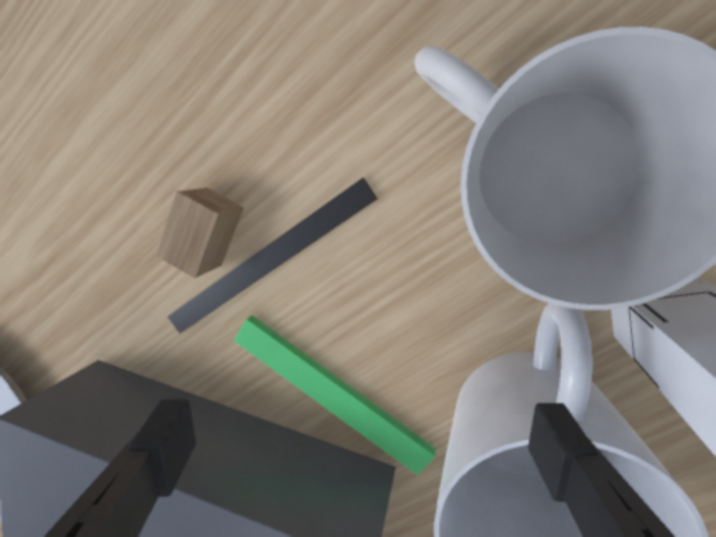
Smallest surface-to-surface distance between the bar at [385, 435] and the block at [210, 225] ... 3.5 cm
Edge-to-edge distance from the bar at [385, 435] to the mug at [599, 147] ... 12.4 cm
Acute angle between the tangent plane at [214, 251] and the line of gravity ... 0 deg
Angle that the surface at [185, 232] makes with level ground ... 0 deg
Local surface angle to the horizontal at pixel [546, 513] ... 84 deg
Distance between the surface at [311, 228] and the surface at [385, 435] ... 12.8 cm
